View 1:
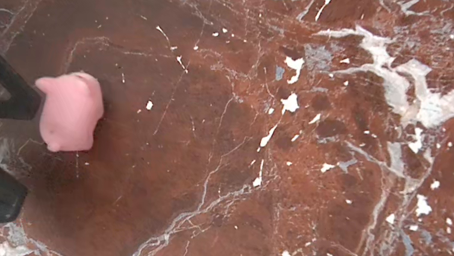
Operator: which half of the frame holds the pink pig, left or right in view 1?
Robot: left
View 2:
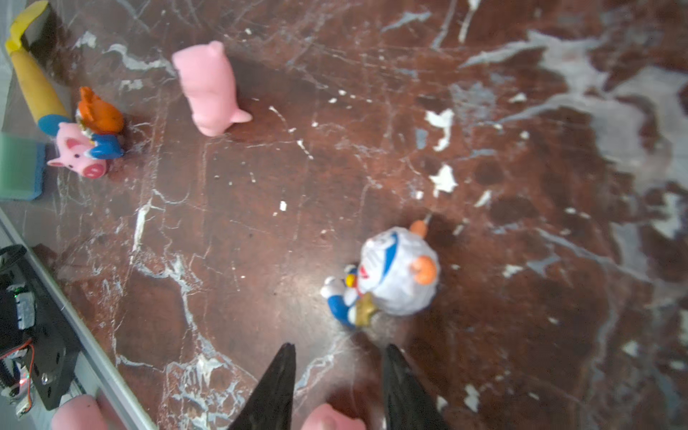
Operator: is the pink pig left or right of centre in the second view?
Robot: left
